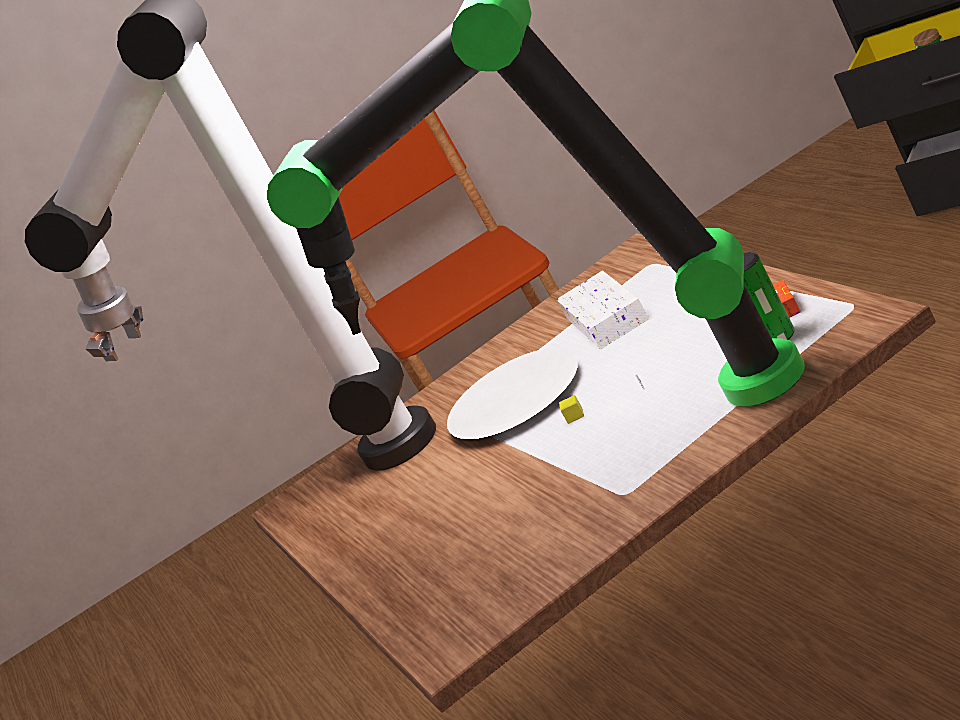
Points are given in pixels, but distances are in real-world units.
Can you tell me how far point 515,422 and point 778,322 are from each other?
44.2 cm

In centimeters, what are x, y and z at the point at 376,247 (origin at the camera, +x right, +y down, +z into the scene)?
(-29.7, -32.3, 469.5)

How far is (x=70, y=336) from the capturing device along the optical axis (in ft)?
14.85

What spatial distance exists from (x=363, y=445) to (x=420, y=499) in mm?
219

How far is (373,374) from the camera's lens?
2.57m

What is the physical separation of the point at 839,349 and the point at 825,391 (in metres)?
0.09

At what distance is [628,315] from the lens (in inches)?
101.88

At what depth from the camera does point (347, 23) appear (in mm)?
4493

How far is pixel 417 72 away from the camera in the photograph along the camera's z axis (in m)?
2.07

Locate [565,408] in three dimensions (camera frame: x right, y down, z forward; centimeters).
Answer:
(12.7, 7.2, 242.2)

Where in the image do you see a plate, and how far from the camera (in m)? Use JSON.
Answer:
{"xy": [512, 393], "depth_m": 2.611}

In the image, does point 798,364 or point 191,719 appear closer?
point 798,364

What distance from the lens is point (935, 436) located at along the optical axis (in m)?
3.36

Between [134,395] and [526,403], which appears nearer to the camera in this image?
[526,403]

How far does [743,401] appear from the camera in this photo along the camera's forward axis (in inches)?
86.91

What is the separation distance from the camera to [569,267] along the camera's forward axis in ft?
16.00

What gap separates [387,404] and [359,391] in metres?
0.05

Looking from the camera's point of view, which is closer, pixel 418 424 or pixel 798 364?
pixel 798 364
